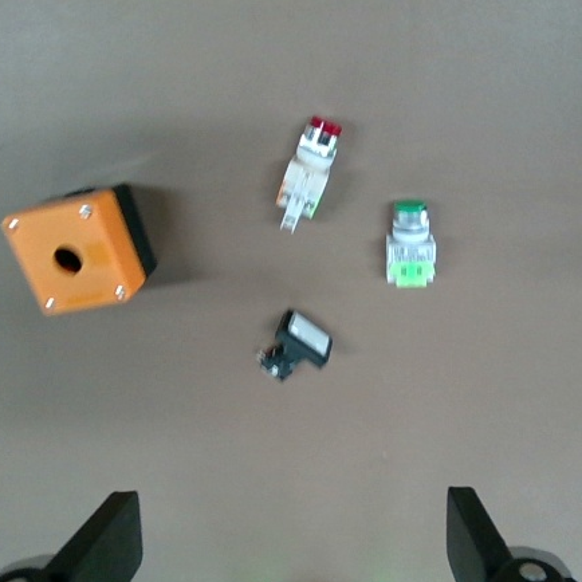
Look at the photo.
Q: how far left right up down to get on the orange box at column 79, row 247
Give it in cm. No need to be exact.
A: 17 cm to the left, 8 cm up
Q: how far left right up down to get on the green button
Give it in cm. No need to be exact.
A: 7 cm to the right, 9 cm up
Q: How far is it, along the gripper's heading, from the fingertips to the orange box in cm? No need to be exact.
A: about 22 cm
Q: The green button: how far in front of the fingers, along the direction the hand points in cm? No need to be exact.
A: about 25 cm
